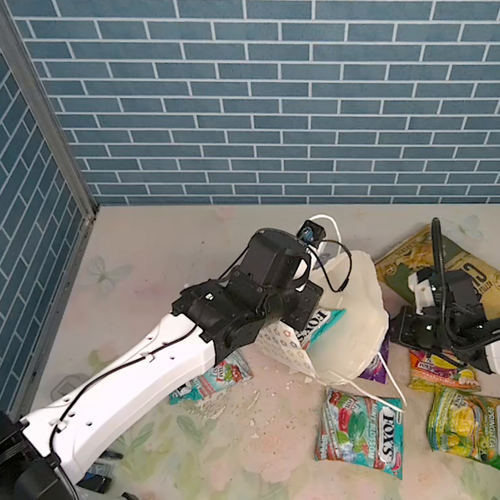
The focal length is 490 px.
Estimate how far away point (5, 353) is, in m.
0.928
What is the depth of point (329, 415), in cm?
86.6
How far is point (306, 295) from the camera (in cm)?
68.7
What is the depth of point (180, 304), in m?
0.538
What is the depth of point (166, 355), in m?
0.492
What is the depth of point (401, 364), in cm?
96.0
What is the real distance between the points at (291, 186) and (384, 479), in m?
0.695
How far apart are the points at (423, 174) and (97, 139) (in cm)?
76.5
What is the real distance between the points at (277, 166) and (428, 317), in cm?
54.5
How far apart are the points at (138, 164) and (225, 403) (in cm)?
61.1
